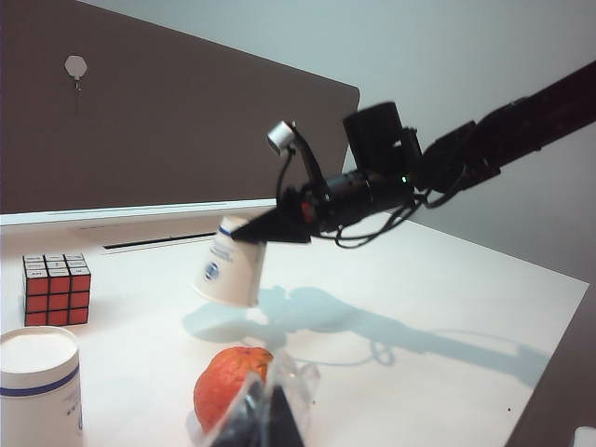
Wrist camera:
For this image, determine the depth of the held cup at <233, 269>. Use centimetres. 44.8 centimeters
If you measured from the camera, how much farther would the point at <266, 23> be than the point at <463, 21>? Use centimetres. 42.1 centimeters
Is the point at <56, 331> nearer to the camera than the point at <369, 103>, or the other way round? the point at <56, 331>
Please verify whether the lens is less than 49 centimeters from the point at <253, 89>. no
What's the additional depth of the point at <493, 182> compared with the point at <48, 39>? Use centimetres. 69.4 centimeters
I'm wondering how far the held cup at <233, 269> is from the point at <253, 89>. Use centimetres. 57.4 centimeters
